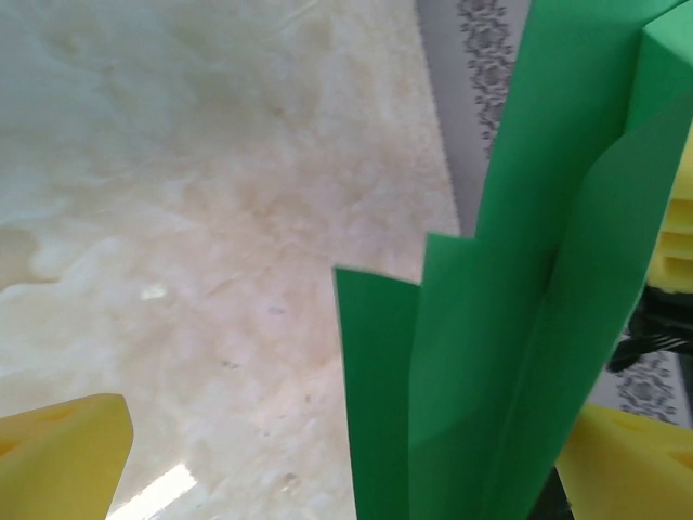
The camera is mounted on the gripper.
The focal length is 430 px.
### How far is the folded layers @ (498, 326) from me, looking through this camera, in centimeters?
It's about 10.2cm away.

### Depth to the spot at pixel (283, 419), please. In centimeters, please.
The depth is 28.4cm.

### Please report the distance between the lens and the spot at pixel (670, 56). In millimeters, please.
About 85mm from the camera.

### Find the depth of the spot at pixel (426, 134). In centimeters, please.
Approximately 58.2cm.

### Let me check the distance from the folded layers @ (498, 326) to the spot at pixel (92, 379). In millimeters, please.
My estimate is 176mm.

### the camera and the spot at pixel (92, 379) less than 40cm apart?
Yes.

